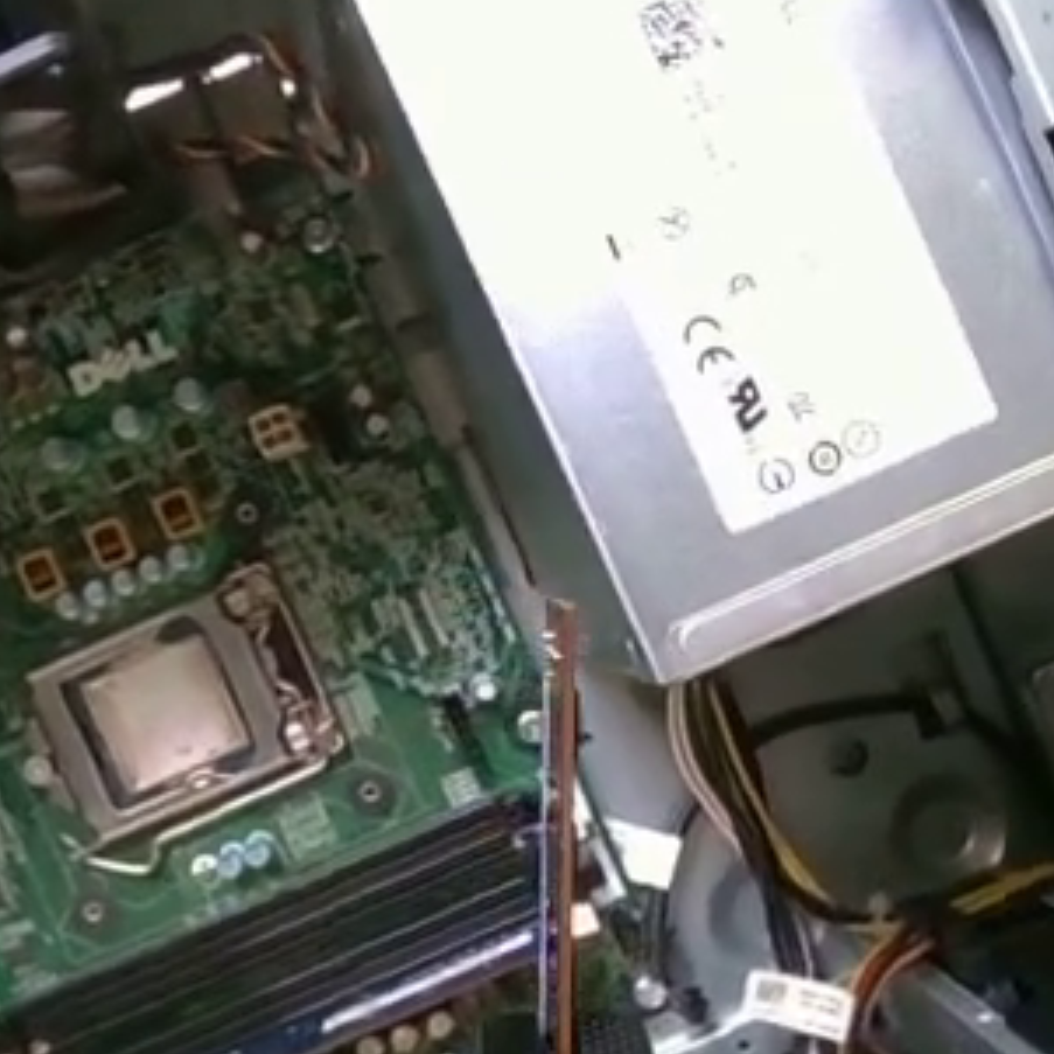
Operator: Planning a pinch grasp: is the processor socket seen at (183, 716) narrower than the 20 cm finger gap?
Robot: yes
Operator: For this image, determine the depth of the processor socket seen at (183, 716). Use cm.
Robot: I'd estimate 33.9 cm.
